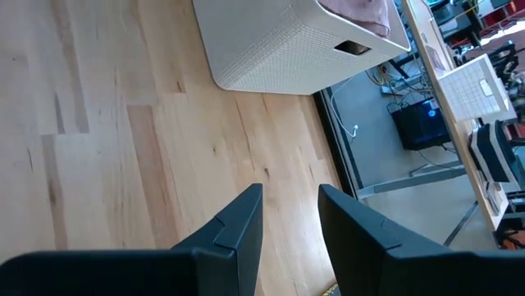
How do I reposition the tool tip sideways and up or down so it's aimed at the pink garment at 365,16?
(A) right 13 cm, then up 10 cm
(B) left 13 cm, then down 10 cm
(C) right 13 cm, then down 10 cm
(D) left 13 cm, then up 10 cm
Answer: (A)
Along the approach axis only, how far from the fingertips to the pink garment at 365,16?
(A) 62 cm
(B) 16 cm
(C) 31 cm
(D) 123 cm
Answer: (C)
